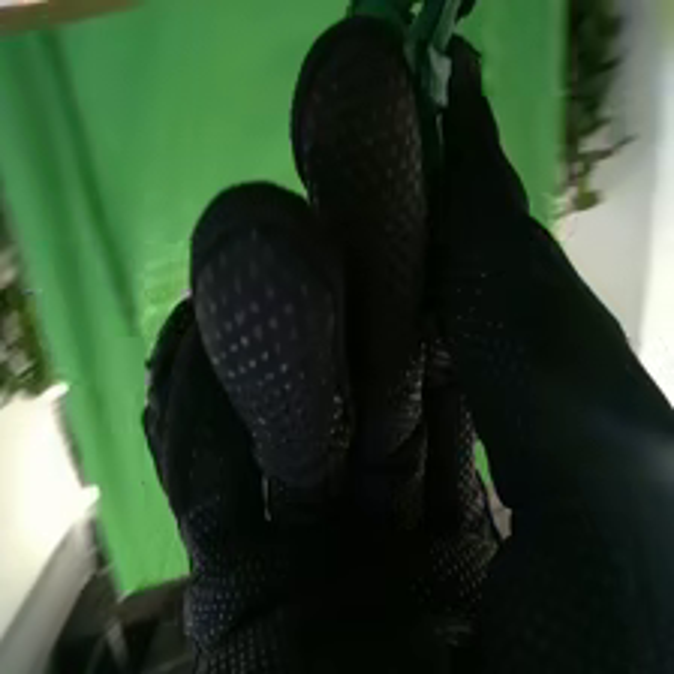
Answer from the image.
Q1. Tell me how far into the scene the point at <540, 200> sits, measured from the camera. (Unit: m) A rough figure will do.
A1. 1.3

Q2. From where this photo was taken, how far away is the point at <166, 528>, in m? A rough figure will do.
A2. 1.4

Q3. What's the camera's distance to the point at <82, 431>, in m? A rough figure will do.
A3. 1.3

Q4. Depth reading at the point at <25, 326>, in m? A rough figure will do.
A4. 2.4

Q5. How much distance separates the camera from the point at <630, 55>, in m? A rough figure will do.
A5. 2.3

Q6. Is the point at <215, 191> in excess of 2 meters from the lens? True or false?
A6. False.

